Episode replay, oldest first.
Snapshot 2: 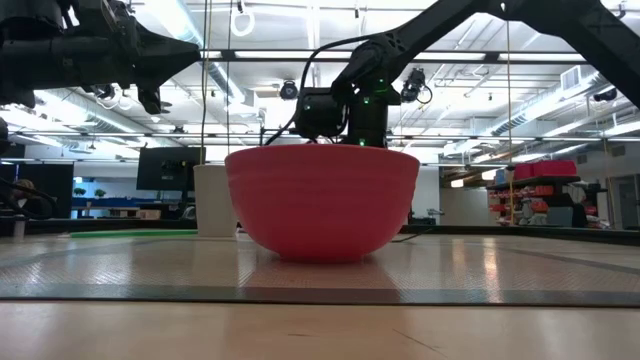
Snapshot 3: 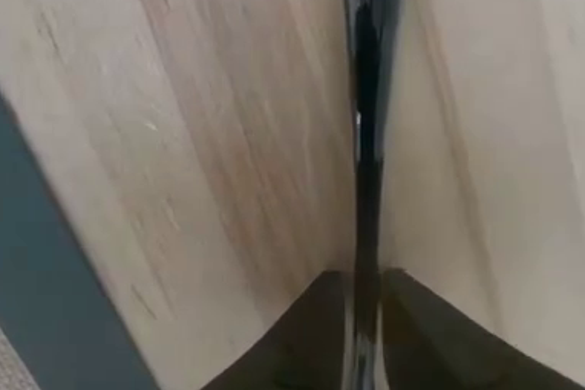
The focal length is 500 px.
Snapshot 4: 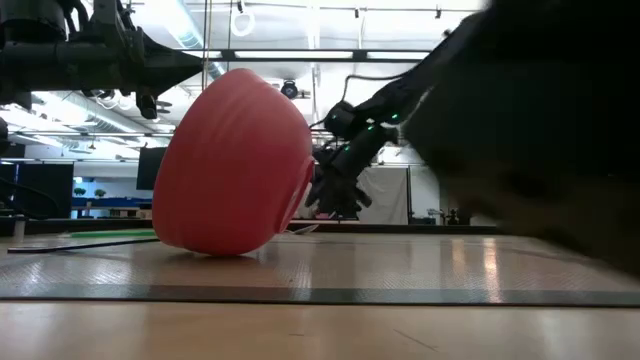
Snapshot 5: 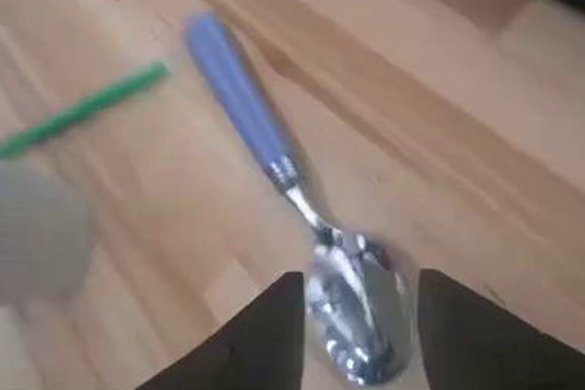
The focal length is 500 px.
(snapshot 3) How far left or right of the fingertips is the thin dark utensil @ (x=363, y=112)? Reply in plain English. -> Centering the tool tip on the thin dark utensil @ (x=363, y=112) calls for a sideways translation of 2 mm to the left.
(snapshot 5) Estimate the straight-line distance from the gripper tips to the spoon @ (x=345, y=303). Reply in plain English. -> The Euclidean distance from the gripper fingertips to the spoon @ (x=345, y=303) is 46 mm.
